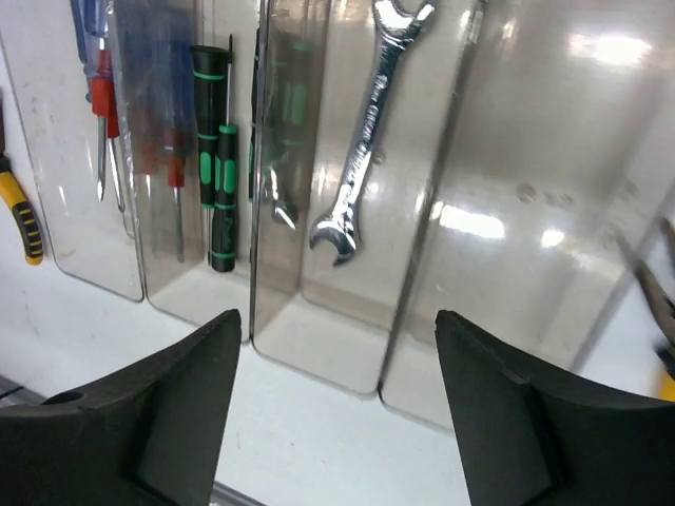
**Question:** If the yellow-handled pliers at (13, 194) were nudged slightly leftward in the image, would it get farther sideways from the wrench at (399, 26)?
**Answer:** yes

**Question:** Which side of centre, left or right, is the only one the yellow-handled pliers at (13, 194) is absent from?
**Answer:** right

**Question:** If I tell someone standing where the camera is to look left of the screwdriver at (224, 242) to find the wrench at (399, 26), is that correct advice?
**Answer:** no

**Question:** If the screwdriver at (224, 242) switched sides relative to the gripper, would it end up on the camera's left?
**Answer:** no

